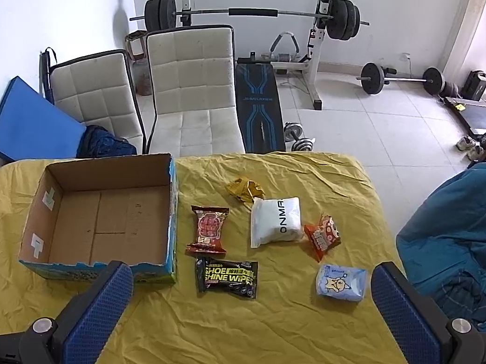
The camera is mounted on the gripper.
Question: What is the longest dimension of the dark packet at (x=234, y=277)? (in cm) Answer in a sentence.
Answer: The overall length of the dark packet at (x=234, y=277) works out to 12.3 cm.

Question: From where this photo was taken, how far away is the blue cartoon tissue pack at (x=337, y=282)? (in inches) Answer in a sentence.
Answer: Relative to the camera, the blue cartoon tissue pack at (x=337, y=282) sits at a depth of 20.6 in.

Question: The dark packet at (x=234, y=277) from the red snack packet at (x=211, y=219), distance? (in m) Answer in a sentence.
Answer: In the real scene, the dark packet at (x=234, y=277) and the red snack packet at (x=211, y=219) are separated by 0.143 m, point to point.

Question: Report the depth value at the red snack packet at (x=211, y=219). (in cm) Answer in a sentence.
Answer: The red snack packet at (x=211, y=219) appears at a camera distance of 62.7 cm.

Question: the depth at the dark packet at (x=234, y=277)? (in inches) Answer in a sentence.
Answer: In camera coordinates, the dark packet at (x=234, y=277) has a depth of 21.7 in.

